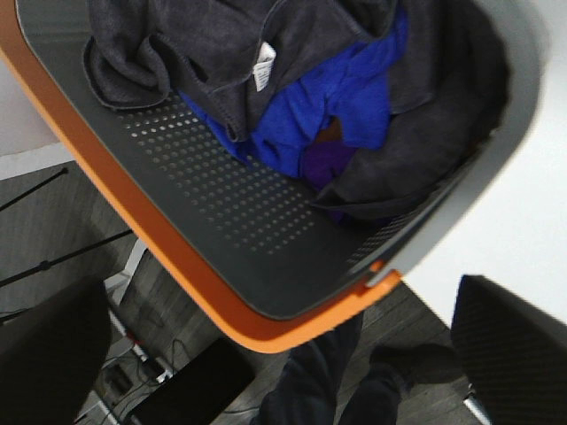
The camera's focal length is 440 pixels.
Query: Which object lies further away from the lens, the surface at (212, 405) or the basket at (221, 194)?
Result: the surface at (212, 405)
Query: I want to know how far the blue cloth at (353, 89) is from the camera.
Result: approx. 1.1 ft
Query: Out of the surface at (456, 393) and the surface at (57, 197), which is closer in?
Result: the surface at (456, 393)
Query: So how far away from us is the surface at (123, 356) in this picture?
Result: approx. 7.7 ft
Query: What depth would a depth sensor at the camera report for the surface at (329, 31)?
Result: approx. 1.0 ft
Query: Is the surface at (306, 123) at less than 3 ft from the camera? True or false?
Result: true
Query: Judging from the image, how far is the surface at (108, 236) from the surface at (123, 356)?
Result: approx. 2.4 ft
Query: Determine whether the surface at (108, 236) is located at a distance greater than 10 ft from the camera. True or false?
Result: false
